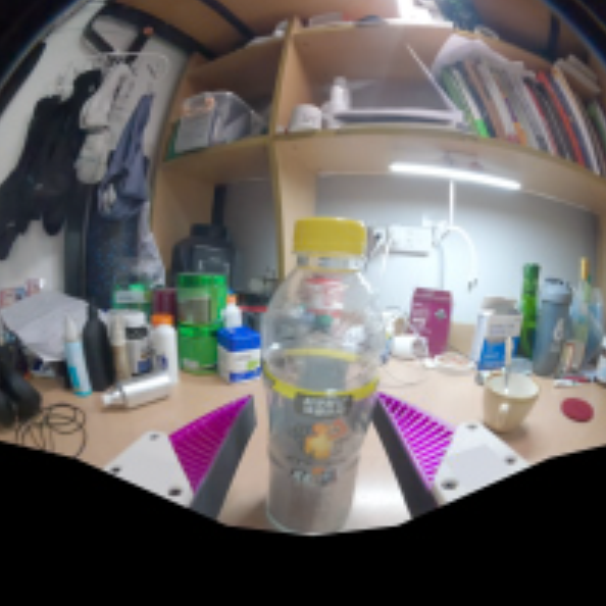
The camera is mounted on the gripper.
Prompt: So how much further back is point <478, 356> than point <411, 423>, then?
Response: about 15.1 in

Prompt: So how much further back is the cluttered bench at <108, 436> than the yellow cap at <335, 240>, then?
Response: about 3.7 in

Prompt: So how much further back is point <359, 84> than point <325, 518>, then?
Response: about 19.3 in

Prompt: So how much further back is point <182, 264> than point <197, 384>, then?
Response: about 9.3 in

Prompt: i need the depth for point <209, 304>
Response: about 17.3 in

